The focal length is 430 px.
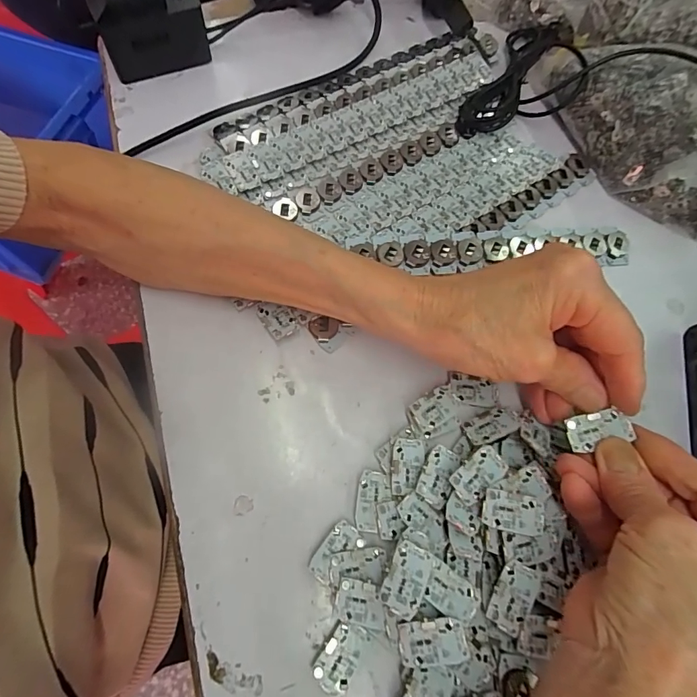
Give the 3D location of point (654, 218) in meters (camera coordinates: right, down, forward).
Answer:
(0.223, -0.097, 0.320)

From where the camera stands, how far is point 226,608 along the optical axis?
0.21m

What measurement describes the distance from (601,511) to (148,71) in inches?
16.46

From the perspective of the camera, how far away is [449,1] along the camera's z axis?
33.8cm

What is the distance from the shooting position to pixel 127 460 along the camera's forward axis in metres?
0.34

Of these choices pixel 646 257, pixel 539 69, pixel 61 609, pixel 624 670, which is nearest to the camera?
pixel 624 670

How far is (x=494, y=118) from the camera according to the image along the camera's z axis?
0.32 metres

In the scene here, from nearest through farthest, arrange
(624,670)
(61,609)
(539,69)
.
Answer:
(624,670) < (61,609) < (539,69)

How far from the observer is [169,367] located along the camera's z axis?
0.25m

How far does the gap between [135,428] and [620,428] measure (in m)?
0.35

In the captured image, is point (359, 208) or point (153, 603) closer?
point (359, 208)

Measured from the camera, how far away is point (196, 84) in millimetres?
335

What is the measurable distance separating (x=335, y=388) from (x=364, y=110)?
21.4cm

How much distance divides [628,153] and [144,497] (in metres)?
0.45

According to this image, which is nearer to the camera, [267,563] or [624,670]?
[624,670]

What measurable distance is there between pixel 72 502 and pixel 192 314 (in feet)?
0.56

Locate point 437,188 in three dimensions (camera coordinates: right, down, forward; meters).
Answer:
(0.063, -0.116, 0.304)

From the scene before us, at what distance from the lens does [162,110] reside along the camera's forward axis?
32.5 cm

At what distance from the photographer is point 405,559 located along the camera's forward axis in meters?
0.21

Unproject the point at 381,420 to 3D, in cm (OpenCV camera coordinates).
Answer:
(1.8, 4.0, 25.0)

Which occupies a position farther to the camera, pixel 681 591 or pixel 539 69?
pixel 539 69

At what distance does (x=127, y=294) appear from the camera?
1.10 meters

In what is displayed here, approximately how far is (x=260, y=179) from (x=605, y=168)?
25.3 cm
